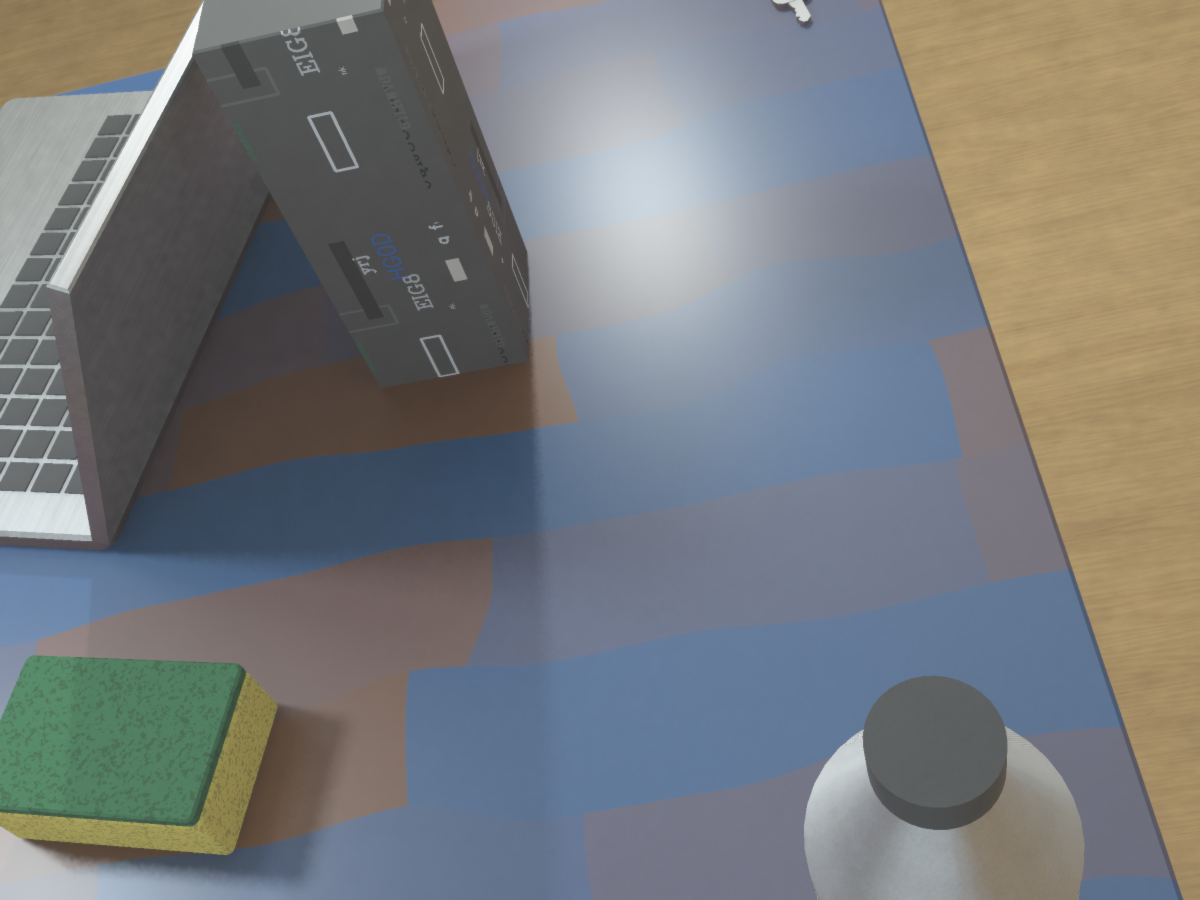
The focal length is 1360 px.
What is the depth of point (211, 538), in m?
0.615
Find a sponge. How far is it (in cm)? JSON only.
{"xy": [132, 752], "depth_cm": 51.4}
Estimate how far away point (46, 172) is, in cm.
78.7
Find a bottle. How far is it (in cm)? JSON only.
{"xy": [941, 806], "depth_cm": 28.1}
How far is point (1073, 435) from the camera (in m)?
1.542
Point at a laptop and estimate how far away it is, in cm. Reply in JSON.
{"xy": [109, 289], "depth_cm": 50.2}
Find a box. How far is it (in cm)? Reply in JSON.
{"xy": [377, 175], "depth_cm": 53.9}
